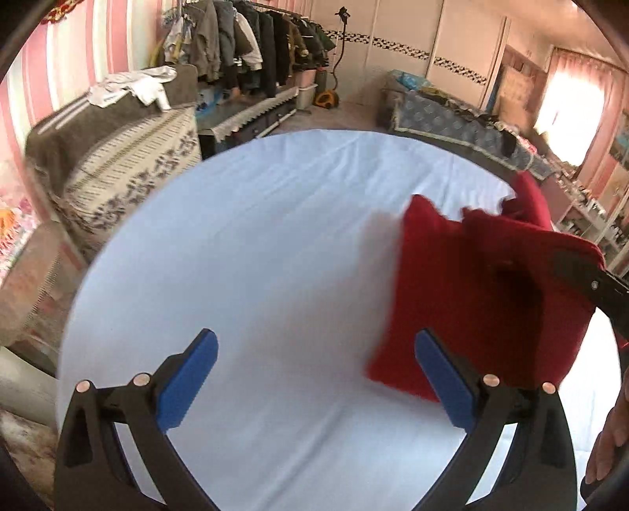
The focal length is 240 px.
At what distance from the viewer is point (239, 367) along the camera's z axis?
0.658 feet

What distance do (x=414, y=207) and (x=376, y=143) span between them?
0.31 meters

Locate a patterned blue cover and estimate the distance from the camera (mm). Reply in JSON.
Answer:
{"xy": [451, 121], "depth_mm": 1534}

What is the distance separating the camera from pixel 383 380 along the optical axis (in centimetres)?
19.7

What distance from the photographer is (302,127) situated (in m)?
2.39

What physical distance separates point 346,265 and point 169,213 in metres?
0.27

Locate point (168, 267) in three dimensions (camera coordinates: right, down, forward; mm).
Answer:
(-178, 12, 257)

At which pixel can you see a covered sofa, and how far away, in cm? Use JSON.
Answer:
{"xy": [118, 158], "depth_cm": 63.4}

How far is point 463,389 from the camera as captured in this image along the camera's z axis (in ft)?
0.20

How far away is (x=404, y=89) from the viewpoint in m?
2.33

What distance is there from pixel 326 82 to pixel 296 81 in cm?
68.0

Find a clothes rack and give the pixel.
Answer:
(252, 44)

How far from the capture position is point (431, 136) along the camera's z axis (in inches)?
67.24

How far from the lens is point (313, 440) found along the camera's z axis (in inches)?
6.50

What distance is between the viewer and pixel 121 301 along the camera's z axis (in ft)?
0.71

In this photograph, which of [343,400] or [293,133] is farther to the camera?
[293,133]

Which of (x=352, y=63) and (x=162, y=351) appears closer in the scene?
(x=162, y=351)

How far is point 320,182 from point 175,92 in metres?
0.94

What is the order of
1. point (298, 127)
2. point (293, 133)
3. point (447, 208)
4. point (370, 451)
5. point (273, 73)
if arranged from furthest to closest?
point (298, 127) → point (273, 73) → point (293, 133) → point (447, 208) → point (370, 451)

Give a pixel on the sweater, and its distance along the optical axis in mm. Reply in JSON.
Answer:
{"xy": [471, 291], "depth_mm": 237}

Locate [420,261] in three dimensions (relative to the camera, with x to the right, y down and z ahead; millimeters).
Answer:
(123, 3, 266)
